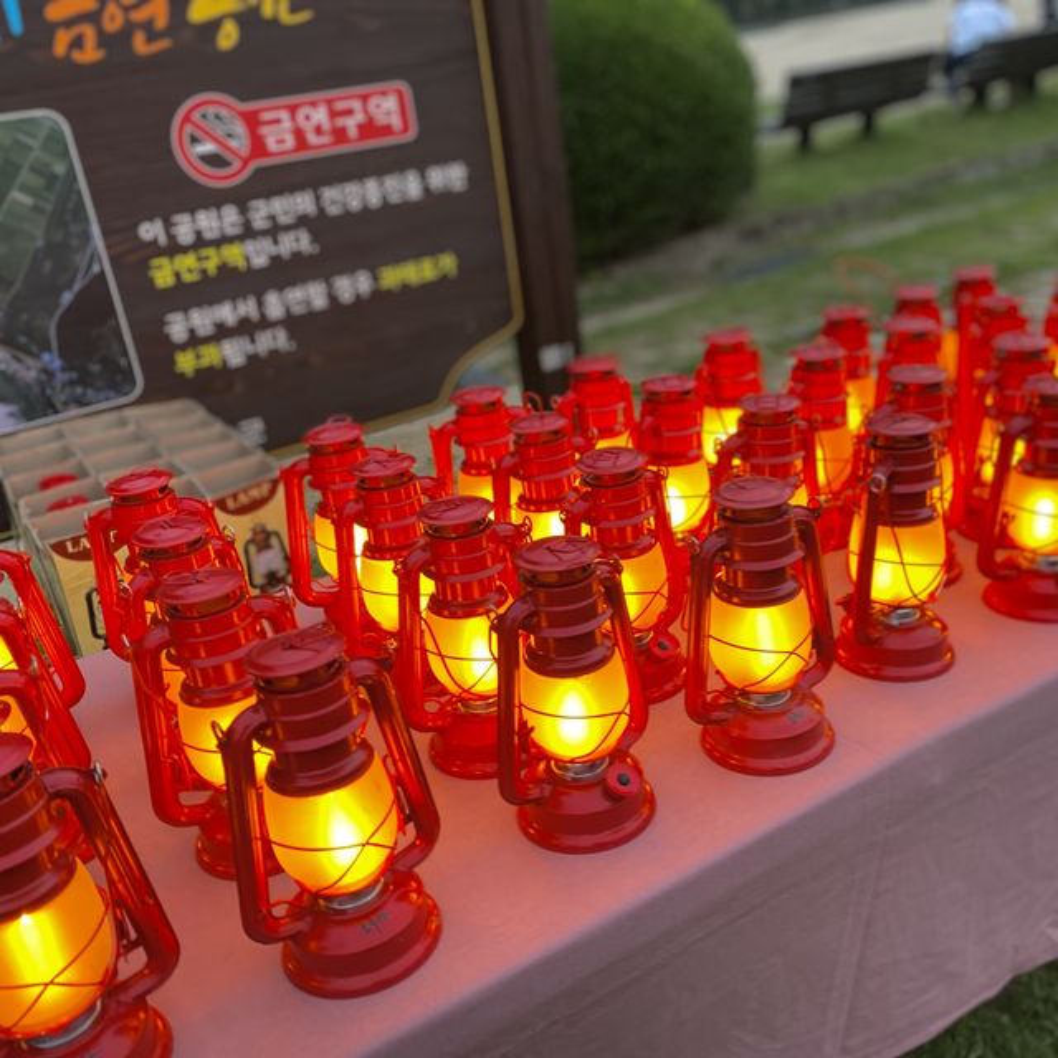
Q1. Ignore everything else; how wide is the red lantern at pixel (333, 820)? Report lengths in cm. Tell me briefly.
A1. Best guess: 10.2 centimetres.

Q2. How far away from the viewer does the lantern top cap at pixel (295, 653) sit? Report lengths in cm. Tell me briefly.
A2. 76.5 centimetres, roughly.

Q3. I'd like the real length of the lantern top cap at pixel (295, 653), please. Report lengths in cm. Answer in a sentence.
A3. It comes to about 4.8 centimetres.

